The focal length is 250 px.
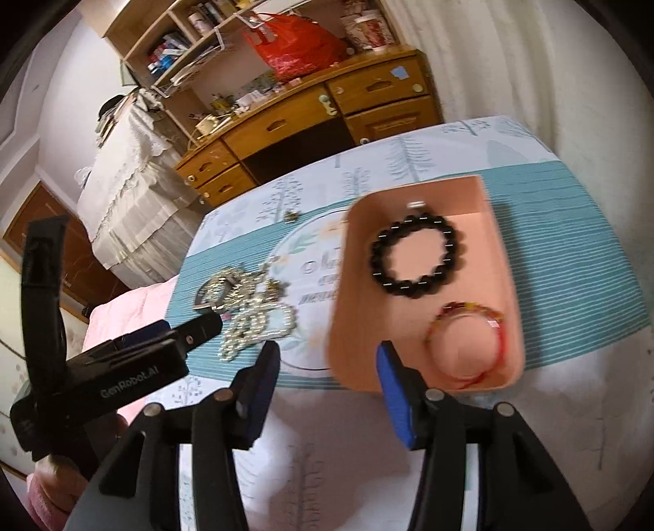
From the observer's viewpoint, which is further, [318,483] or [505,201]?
[505,201]

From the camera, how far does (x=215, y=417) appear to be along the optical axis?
2.47 inches

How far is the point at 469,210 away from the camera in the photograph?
0.696 ft

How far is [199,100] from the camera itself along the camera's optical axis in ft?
3.52

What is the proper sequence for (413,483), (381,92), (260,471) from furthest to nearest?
(381,92) → (260,471) → (413,483)

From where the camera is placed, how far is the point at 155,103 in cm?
80.6

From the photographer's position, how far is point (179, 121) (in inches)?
38.41

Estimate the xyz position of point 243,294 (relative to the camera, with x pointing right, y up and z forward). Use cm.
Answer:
(-10.6, -1.7, 30.1)

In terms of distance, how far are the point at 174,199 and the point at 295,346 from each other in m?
1.27

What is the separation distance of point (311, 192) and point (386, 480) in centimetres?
36.4

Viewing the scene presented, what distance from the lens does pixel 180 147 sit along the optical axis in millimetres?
1069

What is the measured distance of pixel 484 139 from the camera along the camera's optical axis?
26.3 centimetres

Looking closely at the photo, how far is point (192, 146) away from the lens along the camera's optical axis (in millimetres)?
1036

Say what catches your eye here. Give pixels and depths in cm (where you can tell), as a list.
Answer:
- pink box (502, 261): 14.0 cm
- black bead bracelet (416, 255)

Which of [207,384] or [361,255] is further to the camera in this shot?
[207,384]

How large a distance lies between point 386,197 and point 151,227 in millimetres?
1489

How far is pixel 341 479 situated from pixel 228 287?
0.26 m

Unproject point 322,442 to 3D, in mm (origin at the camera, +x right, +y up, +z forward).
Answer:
(-4, -132, 173)
